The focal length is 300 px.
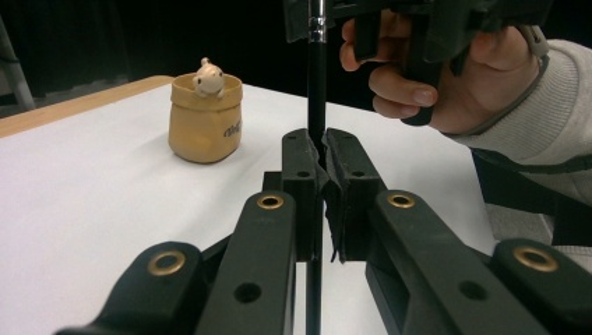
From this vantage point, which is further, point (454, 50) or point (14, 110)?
point (14, 110)

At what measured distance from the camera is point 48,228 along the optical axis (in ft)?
0.74

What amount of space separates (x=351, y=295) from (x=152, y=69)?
1.30 metres

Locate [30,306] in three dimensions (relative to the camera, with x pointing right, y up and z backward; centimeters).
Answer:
(-15.4, -8.1, -17.5)

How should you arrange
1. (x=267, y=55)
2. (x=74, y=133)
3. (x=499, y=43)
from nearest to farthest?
(x=499, y=43)
(x=74, y=133)
(x=267, y=55)

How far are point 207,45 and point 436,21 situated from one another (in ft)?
3.43

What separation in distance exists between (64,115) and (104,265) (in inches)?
12.28

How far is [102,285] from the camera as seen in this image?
19.1cm

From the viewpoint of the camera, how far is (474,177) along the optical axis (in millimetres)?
368

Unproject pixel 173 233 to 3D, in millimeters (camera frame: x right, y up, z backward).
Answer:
(-94, -52, -235)

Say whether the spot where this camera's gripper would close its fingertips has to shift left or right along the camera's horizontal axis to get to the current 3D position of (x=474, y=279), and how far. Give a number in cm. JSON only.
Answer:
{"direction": "right", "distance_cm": 1.8}

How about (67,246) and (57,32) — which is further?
(57,32)

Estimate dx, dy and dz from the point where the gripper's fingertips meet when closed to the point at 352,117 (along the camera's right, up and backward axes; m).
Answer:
(0.084, 0.087, -0.383)

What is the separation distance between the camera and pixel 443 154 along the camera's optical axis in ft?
1.36

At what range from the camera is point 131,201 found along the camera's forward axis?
26.3 cm

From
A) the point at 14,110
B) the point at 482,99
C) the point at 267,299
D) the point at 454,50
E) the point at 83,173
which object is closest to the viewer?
the point at 267,299

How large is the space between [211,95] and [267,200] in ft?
0.79

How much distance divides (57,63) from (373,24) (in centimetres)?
236.1

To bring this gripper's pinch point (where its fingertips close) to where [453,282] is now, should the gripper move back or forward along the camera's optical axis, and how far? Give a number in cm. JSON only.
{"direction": "back", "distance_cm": 6.5}

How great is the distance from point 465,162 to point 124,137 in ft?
1.42

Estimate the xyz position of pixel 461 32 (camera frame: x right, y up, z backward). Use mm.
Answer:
(65, 52, -117)

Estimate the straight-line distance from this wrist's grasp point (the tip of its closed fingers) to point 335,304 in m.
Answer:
0.12

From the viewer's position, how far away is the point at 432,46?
0.380ft

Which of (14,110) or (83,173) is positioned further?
(14,110)

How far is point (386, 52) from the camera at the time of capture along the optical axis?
0.22 metres

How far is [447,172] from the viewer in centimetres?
37.1

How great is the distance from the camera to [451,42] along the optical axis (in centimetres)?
11.3
